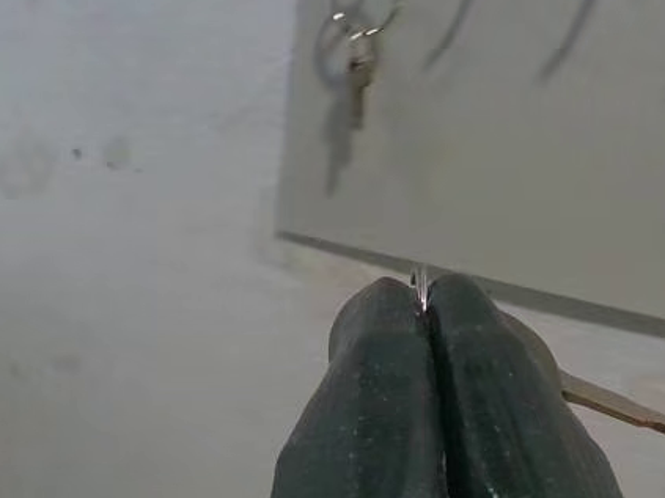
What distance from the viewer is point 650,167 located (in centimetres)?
30.3

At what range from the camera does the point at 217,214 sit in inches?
17.18

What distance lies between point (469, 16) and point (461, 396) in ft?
0.988

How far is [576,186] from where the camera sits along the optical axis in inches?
12.60

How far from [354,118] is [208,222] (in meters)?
0.132

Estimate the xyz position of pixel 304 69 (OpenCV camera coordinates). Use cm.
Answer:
(-1.7, -10.5, 38.4)

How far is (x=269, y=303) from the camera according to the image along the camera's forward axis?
0.429 m

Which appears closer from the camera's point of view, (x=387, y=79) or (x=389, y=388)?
(x=389, y=388)

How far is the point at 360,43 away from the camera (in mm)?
362

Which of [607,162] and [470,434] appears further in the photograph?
[607,162]

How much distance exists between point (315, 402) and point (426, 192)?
0.298 meters

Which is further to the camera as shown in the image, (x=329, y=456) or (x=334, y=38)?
(x=334, y=38)

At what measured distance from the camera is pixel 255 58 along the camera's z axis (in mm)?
400

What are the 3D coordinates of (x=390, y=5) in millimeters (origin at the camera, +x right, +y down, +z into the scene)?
(31, -131, 349)

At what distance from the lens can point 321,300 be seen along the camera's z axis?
16.09 inches

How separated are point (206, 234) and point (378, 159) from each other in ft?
0.463

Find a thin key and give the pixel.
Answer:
(657, 423)

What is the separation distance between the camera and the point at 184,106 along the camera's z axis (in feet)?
1.422
